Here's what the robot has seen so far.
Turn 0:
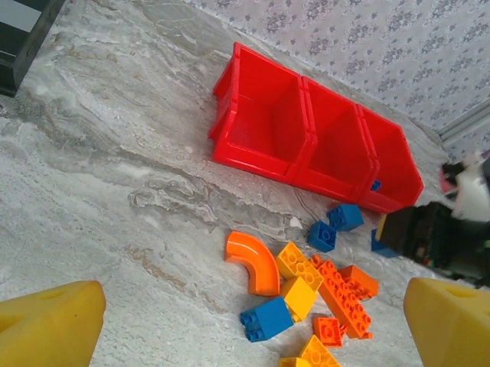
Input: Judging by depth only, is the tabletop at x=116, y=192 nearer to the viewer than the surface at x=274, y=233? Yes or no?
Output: yes
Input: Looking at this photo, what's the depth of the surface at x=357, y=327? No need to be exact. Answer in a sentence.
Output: The camera is separated from the surface at x=357, y=327 by 368 mm.
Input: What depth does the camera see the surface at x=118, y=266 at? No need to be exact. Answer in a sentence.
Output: As far as I can tell, the surface at x=118, y=266 is 286 mm from the camera.
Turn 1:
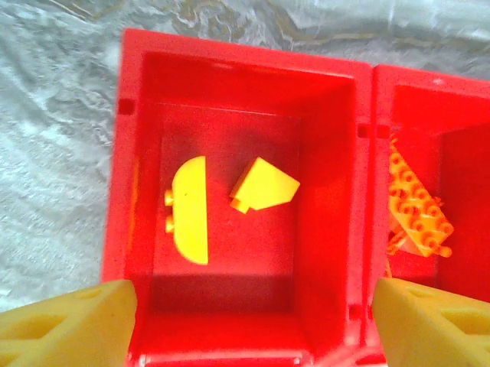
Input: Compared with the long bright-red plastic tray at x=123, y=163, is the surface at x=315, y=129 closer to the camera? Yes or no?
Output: no
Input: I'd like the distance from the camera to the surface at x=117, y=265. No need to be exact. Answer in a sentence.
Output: From where the picture was taken, the surface at x=117, y=265 is about 125 mm away.
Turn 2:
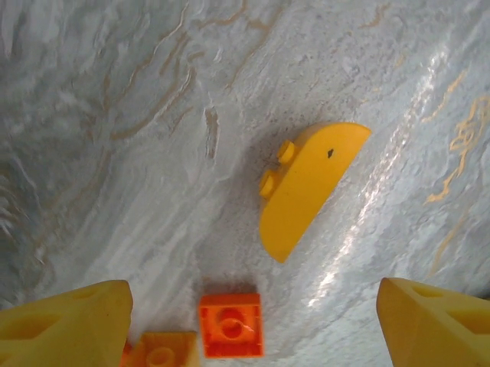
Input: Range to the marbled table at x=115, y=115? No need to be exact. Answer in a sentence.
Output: The depth at the marbled table at x=115, y=115 is 145 mm.
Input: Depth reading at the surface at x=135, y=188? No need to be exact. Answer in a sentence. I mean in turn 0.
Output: As far as I can tell, the surface at x=135, y=188 is 334 mm from the camera.
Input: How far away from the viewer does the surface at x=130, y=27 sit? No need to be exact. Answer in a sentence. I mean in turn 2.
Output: Looking through the camera, the surface at x=130, y=27 is about 136 mm away.
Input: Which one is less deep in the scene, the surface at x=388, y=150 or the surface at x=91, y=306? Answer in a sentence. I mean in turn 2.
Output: The nearer to the camera, of the surface at x=388, y=150 and the surface at x=91, y=306, is the surface at x=91, y=306.
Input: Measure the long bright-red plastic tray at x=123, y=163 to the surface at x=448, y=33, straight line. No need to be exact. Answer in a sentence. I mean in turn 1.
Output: The 3D distance between the long bright-red plastic tray at x=123, y=163 and the surface at x=448, y=33 comes to 279 mm.
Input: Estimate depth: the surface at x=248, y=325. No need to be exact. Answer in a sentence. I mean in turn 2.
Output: The surface at x=248, y=325 sits 157 mm from the camera.
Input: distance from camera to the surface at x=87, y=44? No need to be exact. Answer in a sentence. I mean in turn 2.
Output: Seen from the camera, the surface at x=87, y=44 lies at a depth of 138 mm.
